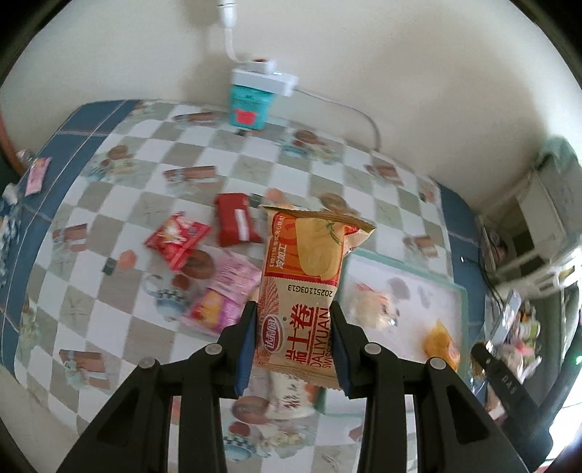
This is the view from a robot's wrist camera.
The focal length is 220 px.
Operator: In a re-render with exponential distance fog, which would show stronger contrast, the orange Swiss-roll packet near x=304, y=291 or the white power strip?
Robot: the orange Swiss-roll packet
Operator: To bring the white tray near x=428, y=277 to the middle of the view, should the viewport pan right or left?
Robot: right
